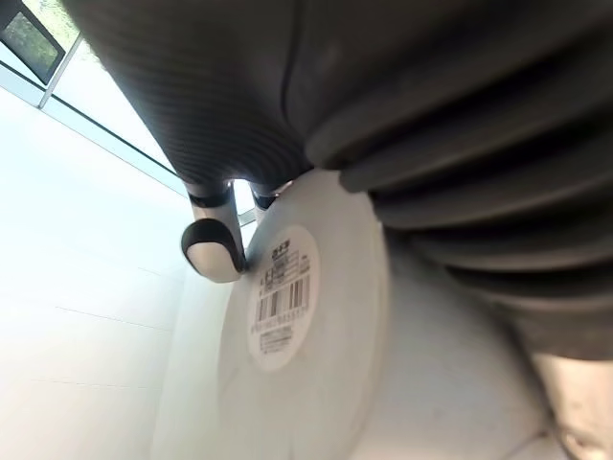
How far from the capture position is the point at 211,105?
0.067 meters

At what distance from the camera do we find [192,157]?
84mm

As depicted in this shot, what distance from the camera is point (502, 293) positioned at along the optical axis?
0.061 metres

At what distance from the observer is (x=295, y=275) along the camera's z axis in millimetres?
85

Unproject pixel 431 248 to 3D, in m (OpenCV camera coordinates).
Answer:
(0.025, 0.003, 0.063)

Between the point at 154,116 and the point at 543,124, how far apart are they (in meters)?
0.079

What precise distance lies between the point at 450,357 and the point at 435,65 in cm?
5.7

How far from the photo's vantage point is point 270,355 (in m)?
0.085

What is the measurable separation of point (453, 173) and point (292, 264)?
0.165ft

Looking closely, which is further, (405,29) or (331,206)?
(331,206)

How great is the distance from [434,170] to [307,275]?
0.042 metres

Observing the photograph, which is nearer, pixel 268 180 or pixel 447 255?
pixel 447 255

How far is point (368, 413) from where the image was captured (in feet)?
0.177

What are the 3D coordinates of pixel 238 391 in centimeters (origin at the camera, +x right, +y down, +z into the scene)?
(-2.4, 4.9, 9.2)

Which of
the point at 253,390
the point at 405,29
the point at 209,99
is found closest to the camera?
the point at 405,29

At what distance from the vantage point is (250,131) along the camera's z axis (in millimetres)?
74

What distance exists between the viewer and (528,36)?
0.131 ft

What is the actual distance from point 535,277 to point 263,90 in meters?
0.067

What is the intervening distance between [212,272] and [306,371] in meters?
0.069

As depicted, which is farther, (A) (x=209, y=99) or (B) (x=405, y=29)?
(A) (x=209, y=99)

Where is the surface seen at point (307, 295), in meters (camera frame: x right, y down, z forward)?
(-0.002, 0.016, 0.078)

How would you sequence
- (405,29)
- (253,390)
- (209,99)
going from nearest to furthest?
1. (405,29)
2. (209,99)
3. (253,390)

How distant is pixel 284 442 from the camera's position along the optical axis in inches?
2.73
